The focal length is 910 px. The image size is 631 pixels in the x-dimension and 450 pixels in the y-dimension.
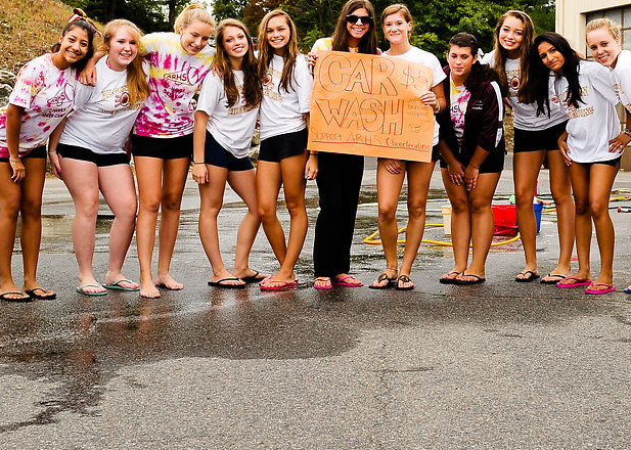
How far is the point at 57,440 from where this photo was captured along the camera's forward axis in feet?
11.4

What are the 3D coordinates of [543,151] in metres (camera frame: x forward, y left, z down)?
(6.94, -1.75, -0.56)

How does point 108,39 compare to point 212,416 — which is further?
point 108,39

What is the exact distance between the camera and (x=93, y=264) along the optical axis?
27.5ft

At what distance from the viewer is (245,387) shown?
4.18 metres

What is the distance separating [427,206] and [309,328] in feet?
32.4

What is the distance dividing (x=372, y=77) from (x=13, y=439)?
4.09m

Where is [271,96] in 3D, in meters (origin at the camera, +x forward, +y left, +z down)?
(6.64, 0.32, -0.93)

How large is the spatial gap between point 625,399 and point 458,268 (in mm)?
3236

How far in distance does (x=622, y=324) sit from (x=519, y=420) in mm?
2071

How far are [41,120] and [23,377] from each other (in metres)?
2.46

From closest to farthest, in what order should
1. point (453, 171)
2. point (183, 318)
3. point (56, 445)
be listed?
point (56, 445), point (183, 318), point (453, 171)

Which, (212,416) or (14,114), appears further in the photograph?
(14,114)

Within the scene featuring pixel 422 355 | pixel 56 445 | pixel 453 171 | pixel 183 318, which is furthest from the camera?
pixel 453 171

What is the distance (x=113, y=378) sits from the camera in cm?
434

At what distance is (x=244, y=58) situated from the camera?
261 inches

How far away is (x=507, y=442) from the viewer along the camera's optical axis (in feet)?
11.2

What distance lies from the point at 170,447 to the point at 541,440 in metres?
1.39

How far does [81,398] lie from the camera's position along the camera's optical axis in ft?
13.2

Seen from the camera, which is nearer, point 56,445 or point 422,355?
point 56,445

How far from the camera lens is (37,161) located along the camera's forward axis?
6492mm

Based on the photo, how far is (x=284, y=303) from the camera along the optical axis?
6.25 metres

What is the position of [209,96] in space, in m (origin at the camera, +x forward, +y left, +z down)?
(6.54, 0.76, -0.92)
